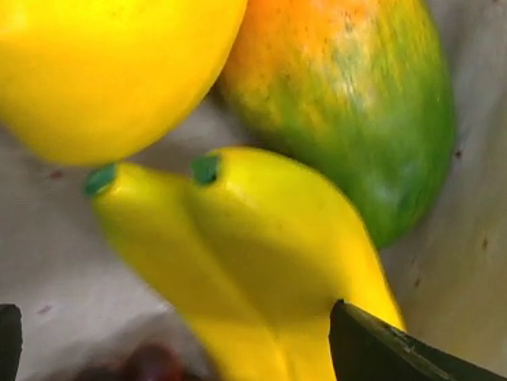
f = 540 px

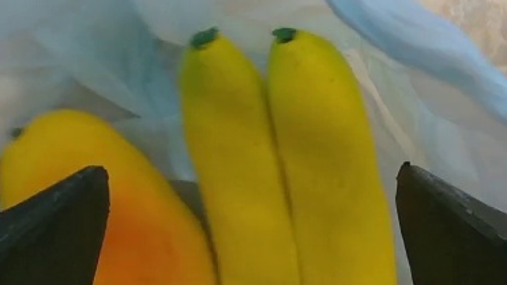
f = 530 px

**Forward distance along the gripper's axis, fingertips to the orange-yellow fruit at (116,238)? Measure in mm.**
8 mm

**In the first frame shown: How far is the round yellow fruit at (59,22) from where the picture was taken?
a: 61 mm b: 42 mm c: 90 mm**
c

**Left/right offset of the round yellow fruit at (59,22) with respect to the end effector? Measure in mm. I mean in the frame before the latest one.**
19 mm to the left

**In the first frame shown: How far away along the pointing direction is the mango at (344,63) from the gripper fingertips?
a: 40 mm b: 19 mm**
a

